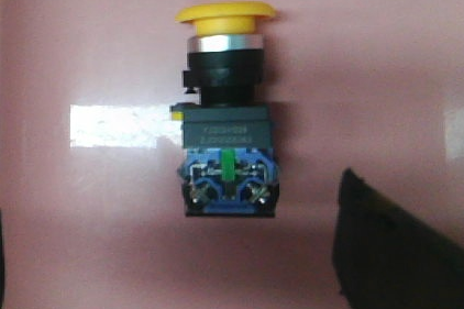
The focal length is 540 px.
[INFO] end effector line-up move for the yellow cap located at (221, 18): right: 0.8 inches and up: 0.9 inches
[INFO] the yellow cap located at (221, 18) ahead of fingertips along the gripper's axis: 3.8 inches
